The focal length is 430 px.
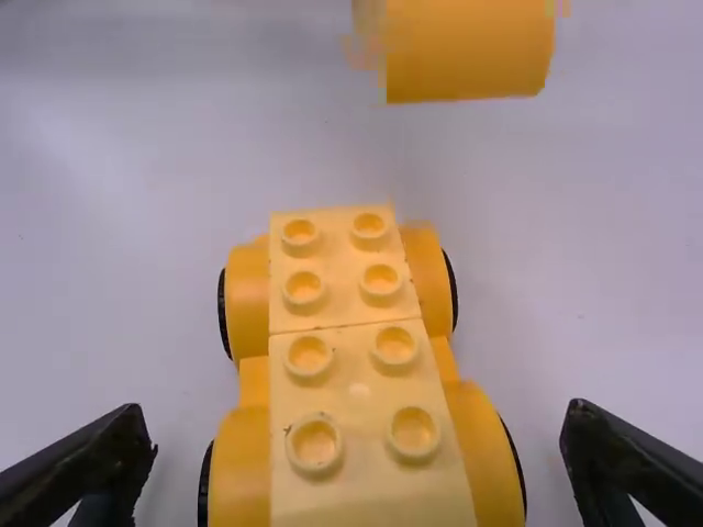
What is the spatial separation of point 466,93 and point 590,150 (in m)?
0.139

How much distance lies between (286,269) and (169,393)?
0.057m

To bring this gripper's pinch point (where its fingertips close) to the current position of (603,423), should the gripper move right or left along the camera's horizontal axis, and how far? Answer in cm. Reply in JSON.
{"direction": "right", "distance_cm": 4.6}

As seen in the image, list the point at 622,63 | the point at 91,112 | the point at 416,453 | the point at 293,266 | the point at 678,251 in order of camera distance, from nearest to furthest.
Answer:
1. the point at 416,453
2. the point at 293,266
3. the point at 678,251
4. the point at 91,112
5. the point at 622,63

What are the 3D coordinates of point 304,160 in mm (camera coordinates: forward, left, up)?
(188, 21, 47)

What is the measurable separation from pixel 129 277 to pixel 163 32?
0.215 metres

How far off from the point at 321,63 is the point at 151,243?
15.5 centimetres

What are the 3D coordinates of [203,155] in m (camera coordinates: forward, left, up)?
(0.192, 0.067, 0.051)

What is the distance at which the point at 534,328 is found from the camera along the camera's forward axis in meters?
0.132

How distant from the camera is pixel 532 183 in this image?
17.7 cm

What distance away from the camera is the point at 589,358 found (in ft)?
0.411

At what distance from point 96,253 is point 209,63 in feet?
0.498

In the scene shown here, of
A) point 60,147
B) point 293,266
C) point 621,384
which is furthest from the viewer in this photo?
point 60,147

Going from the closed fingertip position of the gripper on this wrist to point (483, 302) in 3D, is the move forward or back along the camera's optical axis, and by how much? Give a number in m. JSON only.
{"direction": "forward", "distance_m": 0.044}

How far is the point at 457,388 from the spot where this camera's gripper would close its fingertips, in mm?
25

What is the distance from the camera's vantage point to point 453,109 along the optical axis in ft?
0.707

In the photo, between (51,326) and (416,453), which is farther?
(51,326)

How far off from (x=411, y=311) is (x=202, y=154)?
145mm

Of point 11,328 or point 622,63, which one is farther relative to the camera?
point 622,63

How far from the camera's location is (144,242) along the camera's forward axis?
0.157 m

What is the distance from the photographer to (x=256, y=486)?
7.1cm

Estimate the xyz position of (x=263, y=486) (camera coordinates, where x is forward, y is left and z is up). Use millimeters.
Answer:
(71, 15, -36)

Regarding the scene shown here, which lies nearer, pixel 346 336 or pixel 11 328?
pixel 346 336

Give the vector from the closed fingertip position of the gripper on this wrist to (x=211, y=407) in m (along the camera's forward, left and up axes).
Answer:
(0.022, 0.039, -0.003)

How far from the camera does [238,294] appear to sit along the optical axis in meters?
0.096

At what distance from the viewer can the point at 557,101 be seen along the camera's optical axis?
0.722 feet

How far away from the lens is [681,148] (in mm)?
193
